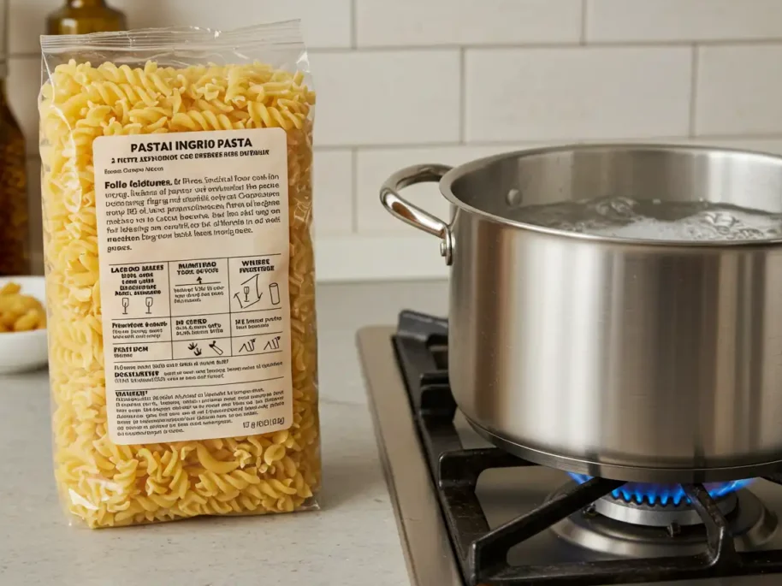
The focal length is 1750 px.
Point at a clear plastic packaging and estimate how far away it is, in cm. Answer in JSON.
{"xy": [74, 266], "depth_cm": 94.0}
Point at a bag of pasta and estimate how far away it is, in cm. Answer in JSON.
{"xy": [180, 270], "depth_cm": 93.8}
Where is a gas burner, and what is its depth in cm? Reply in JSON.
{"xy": [662, 525], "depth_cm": 94.2}
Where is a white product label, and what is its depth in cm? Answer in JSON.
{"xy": [193, 284], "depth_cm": 94.0}
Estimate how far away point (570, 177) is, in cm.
110.5
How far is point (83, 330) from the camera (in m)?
0.94
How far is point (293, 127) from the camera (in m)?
0.95
